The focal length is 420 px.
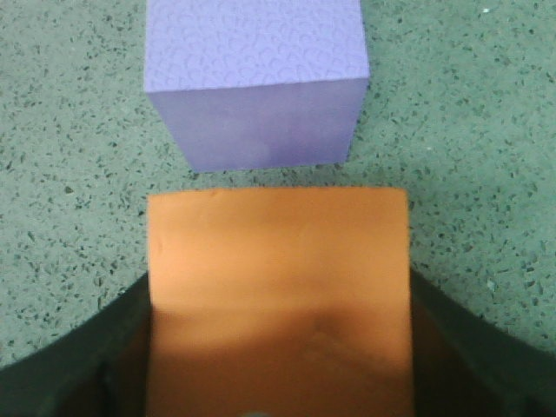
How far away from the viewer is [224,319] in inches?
3.46

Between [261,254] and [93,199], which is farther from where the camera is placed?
[93,199]

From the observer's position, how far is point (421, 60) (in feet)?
0.589

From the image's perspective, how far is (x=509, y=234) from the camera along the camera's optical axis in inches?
6.09

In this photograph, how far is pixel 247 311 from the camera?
0.289ft

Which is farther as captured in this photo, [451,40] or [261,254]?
[451,40]

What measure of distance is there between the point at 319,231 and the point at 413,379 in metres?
0.036

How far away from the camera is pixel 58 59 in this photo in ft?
0.618

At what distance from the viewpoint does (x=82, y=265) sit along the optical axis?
158mm

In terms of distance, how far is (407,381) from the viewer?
8.8cm

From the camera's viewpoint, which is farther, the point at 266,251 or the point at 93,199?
the point at 93,199

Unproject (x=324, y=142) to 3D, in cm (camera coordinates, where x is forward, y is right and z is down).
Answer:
(14.7, 1.6, -1.6)

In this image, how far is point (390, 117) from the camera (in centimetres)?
17.2

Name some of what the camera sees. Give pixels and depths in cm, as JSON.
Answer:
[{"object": "purple cube", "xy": [256, 78], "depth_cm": 11.2}]

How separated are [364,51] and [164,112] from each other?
58mm

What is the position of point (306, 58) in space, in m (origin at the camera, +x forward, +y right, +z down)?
(0.113, 0.007, -0.035)

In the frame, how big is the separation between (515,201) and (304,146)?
8.1 cm

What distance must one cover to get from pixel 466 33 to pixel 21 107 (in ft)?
0.628
